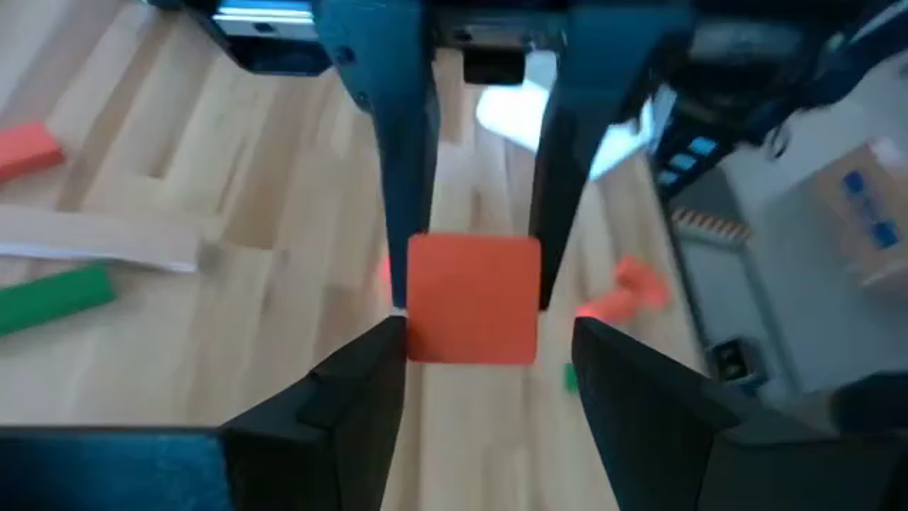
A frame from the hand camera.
Sweeping your eyes across the image from left to right, which do you reach first, the red-orange block at (471, 271) or the green bar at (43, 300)?
A: the red-orange block B: the green bar
B
To push the green bar toward the red-orange block at (471, 271), which side of the green bar does my hand go on, left or right, from the camera's view?
A: right B: left
B
